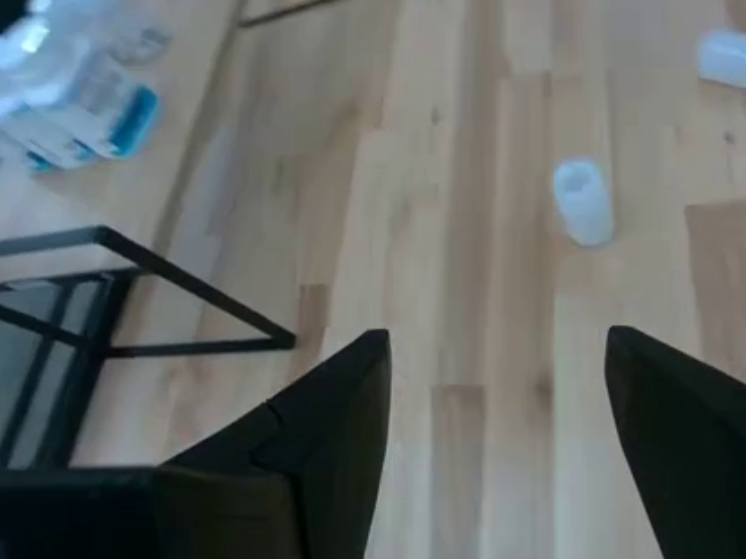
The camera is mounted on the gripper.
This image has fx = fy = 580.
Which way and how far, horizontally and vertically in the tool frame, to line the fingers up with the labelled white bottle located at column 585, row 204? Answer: 2.9 inches right and 1.4 inches down
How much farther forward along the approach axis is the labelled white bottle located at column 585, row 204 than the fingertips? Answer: Around 9.7 inches
